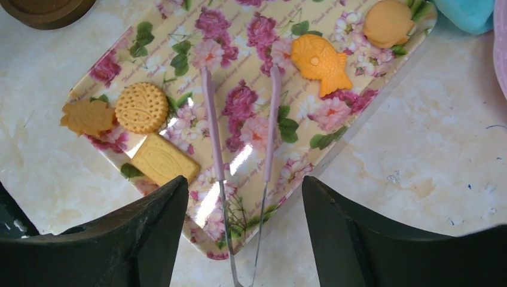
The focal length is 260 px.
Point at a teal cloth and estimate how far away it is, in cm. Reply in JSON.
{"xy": [469, 13], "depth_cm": 20.8}
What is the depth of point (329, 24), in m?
0.240
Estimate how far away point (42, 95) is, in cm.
25.9
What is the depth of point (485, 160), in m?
0.217
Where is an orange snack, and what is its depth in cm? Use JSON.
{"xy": [317, 60], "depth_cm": 22.0}
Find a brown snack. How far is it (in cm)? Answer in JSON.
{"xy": [141, 110], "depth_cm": 23.2}
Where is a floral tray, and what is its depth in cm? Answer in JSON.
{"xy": [231, 36], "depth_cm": 24.6}
